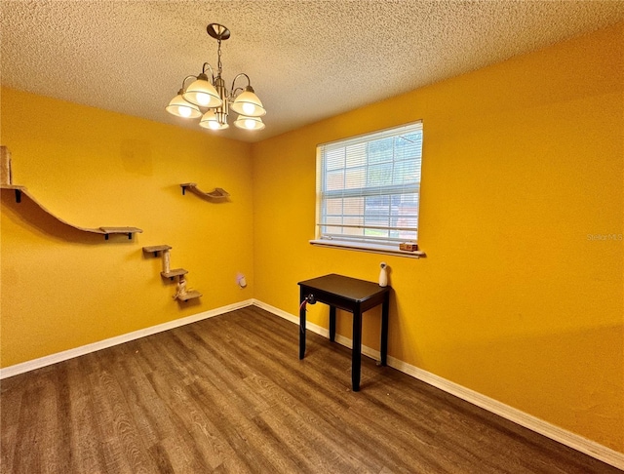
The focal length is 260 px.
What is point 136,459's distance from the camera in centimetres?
140

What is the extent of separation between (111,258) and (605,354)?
12.7 ft

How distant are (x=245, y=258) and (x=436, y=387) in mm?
2739

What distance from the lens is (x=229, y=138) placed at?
3430mm

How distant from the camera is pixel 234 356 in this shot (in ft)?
7.95

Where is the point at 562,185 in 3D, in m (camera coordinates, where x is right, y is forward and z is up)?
(1.46, 1.49, 0.30)

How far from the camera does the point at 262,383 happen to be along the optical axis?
204cm

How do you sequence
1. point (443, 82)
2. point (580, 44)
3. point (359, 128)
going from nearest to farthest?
point (580, 44) < point (443, 82) < point (359, 128)

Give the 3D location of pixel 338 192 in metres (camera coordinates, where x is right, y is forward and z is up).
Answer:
(0.29, 2.75, 0.48)

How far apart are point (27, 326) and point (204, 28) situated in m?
2.78

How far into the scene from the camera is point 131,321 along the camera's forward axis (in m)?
2.75

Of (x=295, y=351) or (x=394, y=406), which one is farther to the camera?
(x=295, y=351)

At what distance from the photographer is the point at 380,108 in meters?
2.28

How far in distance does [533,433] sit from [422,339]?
788 millimetres

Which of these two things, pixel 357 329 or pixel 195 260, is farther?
pixel 195 260

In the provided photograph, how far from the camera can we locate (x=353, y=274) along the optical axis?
2.56 metres

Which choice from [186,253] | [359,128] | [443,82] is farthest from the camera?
[186,253]

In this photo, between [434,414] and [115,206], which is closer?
[434,414]

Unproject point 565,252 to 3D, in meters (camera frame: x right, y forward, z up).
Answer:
(1.48, 1.50, -0.09)

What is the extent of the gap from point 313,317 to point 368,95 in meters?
2.34

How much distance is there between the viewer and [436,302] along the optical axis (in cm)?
202

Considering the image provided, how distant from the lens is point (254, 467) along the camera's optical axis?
1.37m

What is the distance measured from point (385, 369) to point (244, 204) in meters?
2.71
